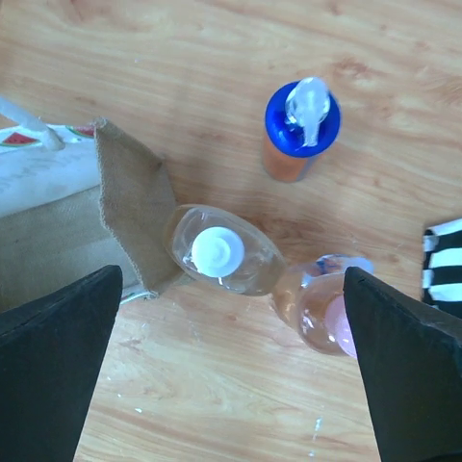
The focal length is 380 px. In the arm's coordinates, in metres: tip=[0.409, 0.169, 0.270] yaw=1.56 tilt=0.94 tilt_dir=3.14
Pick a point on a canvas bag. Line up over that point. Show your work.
Canvas bag: pixel (48, 204)
Where the gripper would land: (238, 270)
Offset right in the picture ≈ -0.215 m
Offset up in the picture ≈ 0.065 m
Picture right, in the arm's axes = (cos(yaw), sin(yaw)) = (cos(1.56), sin(1.56)) = (0.011, 1.000)
Picture up, in the arm's axes = (-sin(yaw), cos(yaw)) = (-1.000, 0.011)
Move = offset right × picture right + offset up × picture up = -0.215 × (0.011, 1.000) + 0.065 × (-1.000, 0.011) = (-0.067, -0.214) m
New position = tip + move = (0.409, 0.169) + (-0.067, -0.214) = (0.342, -0.045) m
Distance to move = √((-0.067)² + (-0.214)²) = 0.224 m
Lined up before the move (within 0.02 m)? 0.224 ≥ 0.02, so no
